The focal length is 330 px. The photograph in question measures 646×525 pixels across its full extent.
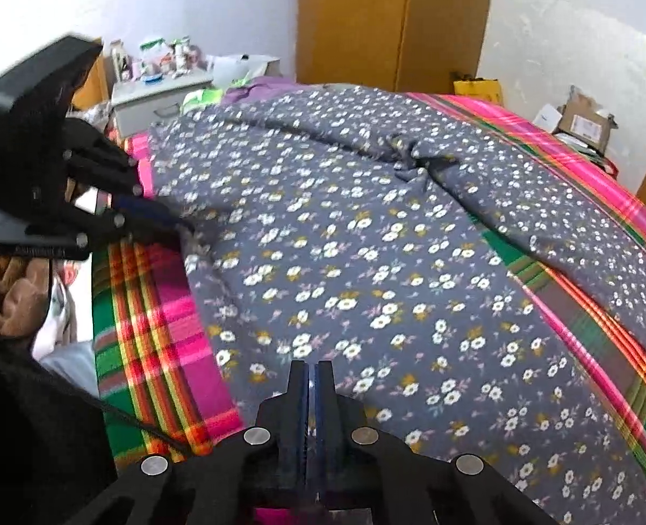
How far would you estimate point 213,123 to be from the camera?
0.370m

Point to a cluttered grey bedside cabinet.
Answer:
[154,96]

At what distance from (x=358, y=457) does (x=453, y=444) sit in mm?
80

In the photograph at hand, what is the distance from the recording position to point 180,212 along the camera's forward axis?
0.235 metres

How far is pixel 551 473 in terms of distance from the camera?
4.28 inches

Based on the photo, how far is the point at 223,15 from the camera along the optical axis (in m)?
1.294

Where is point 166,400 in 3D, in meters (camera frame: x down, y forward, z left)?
(0.064, 0.134, 0.073)

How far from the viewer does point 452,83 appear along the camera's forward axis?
1309 millimetres

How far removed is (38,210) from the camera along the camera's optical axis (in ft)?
0.448

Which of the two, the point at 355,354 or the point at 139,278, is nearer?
the point at 355,354

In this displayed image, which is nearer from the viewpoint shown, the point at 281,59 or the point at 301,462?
the point at 301,462

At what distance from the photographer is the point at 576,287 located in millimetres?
210

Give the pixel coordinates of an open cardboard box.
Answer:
(585, 121)

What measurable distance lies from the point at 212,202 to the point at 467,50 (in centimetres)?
155.6

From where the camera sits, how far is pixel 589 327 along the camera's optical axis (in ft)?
0.594

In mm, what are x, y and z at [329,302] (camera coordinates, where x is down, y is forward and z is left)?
(22, 179, -4)

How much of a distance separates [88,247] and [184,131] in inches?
9.83

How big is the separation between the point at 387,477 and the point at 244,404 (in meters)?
0.079

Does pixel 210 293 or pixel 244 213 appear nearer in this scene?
pixel 210 293
